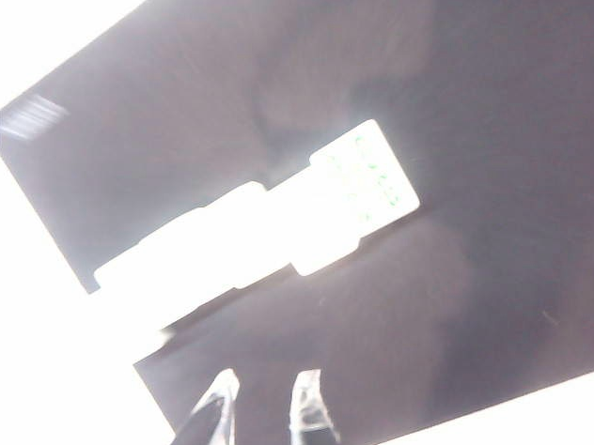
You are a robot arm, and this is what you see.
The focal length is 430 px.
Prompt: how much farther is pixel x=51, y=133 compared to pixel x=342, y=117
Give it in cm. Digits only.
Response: 3.7

